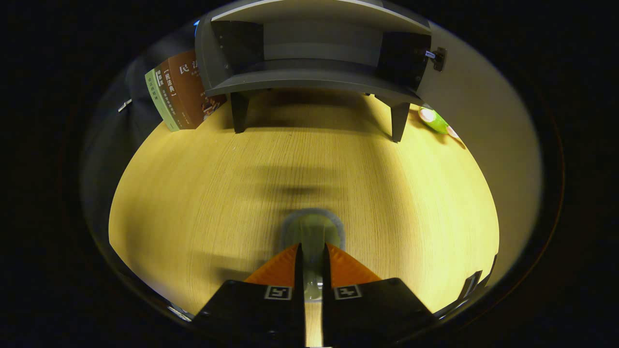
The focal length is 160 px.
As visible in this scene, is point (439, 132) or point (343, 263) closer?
point (343, 263)

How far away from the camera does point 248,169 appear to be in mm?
225

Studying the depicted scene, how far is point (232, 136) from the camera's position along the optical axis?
0.26 metres

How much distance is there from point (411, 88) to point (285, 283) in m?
0.34

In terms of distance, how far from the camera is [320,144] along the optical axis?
0.26 meters

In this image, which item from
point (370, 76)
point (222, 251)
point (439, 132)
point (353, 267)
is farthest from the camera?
point (439, 132)

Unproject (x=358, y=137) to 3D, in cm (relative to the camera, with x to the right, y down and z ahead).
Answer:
(8.1, -9.0, 26.9)

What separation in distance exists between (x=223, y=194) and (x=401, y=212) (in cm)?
25.7

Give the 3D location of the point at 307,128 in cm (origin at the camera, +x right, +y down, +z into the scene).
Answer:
(-1.2, -10.9, 27.6)

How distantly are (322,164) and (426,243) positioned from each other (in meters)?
0.21

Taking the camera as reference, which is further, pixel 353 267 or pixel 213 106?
pixel 213 106

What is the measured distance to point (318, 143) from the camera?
0.26 m

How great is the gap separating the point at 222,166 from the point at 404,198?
0.951 ft

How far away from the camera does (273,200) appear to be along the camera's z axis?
0.20 m

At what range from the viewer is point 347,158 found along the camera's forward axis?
0.794 feet

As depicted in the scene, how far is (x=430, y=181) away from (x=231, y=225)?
1.061ft

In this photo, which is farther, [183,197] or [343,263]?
[183,197]

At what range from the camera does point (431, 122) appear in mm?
294

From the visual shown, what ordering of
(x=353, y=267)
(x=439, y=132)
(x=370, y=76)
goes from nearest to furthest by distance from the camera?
(x=353, y=267)
(x=370, y=76)
(x=439, y=132)

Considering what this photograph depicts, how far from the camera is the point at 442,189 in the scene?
0.22 metres

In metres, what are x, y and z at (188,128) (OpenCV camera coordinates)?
(-0.307, -0.147, 0.278)

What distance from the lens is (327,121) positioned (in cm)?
28.9

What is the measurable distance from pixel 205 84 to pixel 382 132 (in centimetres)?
33.0
